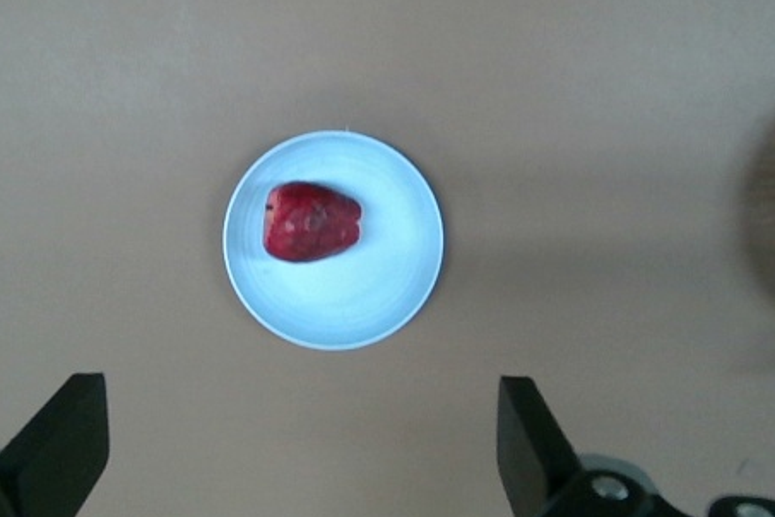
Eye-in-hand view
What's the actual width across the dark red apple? 3.2 inches
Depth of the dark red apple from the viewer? 22.0 inches
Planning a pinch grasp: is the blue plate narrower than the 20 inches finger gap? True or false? true
